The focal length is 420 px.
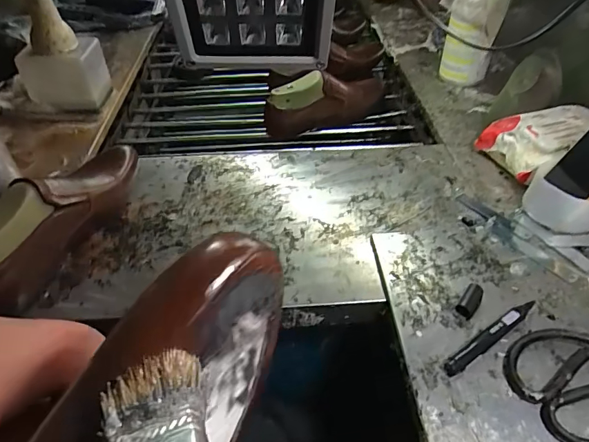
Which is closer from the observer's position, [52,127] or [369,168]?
[369,168]

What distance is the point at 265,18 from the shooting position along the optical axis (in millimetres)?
301

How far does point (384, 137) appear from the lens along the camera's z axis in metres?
0.82

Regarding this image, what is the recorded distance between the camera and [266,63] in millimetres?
333

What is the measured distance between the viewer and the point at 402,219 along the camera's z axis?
0.55 m

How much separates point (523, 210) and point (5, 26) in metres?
1.99

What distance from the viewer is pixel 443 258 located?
19.39 inches

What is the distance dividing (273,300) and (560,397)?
34.0cm

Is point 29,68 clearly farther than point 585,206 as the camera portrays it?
Yes

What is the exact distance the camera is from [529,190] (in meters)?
0.56

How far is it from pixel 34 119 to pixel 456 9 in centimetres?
79.6

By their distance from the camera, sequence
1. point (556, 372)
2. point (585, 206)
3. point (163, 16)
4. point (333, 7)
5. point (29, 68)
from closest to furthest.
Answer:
point (333, 7) < point (556, 372) < point (585, 206) < point (29, 68) < point (163, 16)

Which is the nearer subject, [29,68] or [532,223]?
[532,223]

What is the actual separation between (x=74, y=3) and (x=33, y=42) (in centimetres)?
54.7

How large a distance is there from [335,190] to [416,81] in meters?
0.40

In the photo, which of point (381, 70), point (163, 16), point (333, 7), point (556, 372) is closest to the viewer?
point (333, 7)

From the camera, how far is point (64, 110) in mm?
753

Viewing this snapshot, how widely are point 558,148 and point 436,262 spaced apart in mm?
271

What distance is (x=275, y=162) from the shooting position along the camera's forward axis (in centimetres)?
65.9

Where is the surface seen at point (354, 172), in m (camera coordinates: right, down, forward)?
(0.090, -0.073, 0.626)

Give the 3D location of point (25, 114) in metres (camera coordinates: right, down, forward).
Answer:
(-0.502, -0.198, 0.770)

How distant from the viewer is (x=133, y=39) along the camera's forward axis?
3.621 ft

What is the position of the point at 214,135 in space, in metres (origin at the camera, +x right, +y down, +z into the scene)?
(-0.166, -0.177, 0.860)
